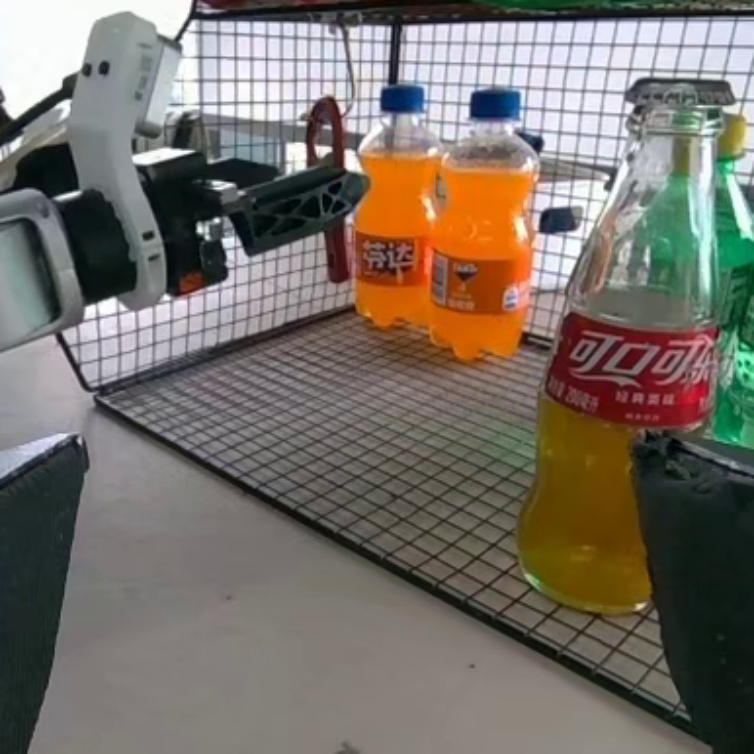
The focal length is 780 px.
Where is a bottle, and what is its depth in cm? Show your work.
Pixel: (481, 239)
Opposite edges: (475, 359), (492, 90)
Span in the image = sqrt((492 - 475)**2 + (359 - 90)**2) = 270 px
True span ~ 15.7 cm
Distance from the camera = focal length * true span / span in the image = 780 * 15.7 / 270 = 45.4 cm
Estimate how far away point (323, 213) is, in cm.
34.8
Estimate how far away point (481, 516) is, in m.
0.33
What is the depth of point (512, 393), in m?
0.45
